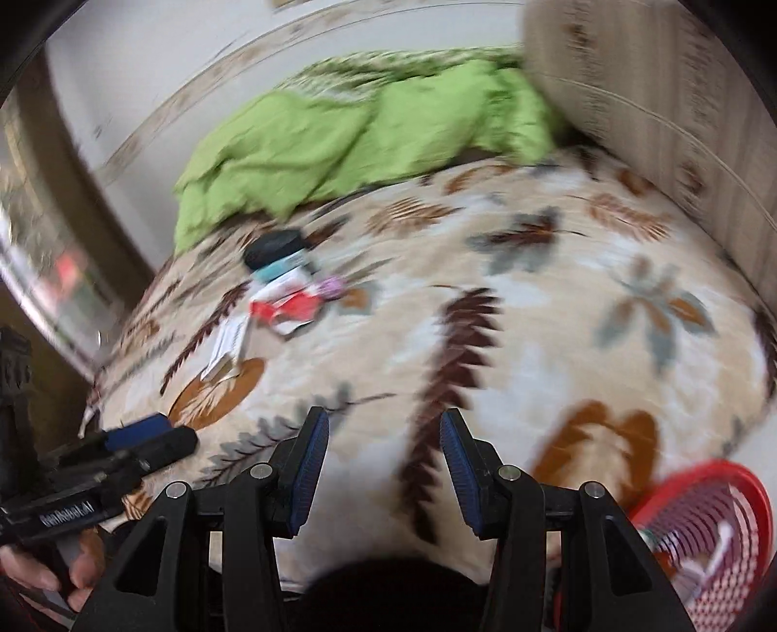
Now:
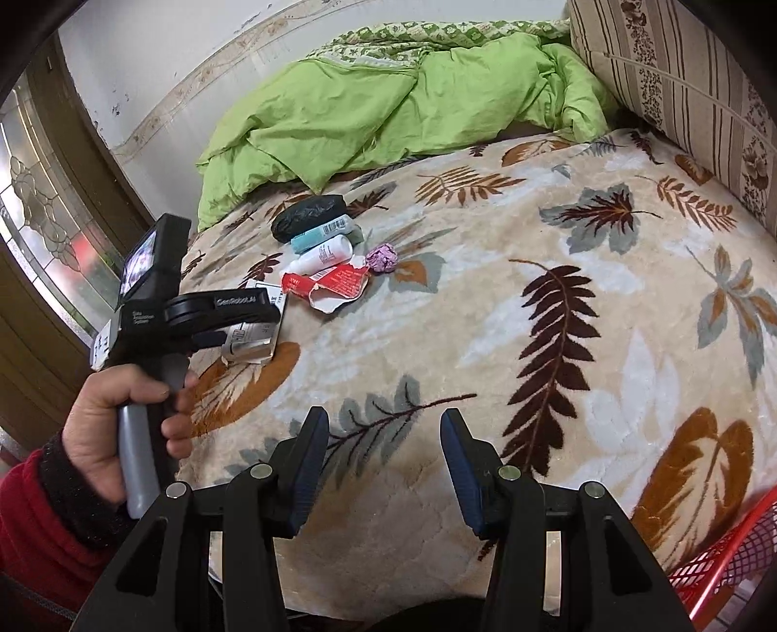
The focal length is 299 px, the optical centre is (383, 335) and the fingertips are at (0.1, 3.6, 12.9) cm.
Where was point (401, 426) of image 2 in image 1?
[338, 418]
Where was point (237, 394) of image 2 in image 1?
[216, 401]
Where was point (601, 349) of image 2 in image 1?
[496, 356]
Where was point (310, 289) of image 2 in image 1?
[273, 314]
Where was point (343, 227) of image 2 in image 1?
[301, 260]
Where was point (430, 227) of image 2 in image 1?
[374, 257]
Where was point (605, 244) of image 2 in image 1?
[520, 265]
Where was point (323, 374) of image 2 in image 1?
[283, 382]
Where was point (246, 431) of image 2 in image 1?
[225, 428]
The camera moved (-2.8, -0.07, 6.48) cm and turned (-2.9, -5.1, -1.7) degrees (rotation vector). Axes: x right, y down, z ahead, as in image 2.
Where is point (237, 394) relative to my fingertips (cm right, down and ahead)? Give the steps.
In image 1: (216, 401)
Lens distortion: too large to triangulate
Estimated depth ≈ 24.5 cm
Right of the camera ≈ -13.3 cm
Down from the camera ≈ 5.4 cm
Offset = (right, down, depth) - fingertips = (-13.3, 5.4, 24.5) - (0.1, 3.6, 12.9) = (-13.4, 1.8, 11.6) cm
Would closing now pinch that exact spot? no
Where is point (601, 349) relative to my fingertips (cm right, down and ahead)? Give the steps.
In image 1: (496, 356)
Lens distortion: too large to triangulate
Estimated depth ≈ 15.3 cm
Right of the camera ≈ 13.9 cm
Down from the camera ≈ 0.9 cm
Offset = (right, down, depth) - fingertips = (13.9, 0.9, 15.3) - (0.1, 3.6, 12.9) = (13.8, -2.7, 2.4) cm
Would closing now pinch that exact spot? no
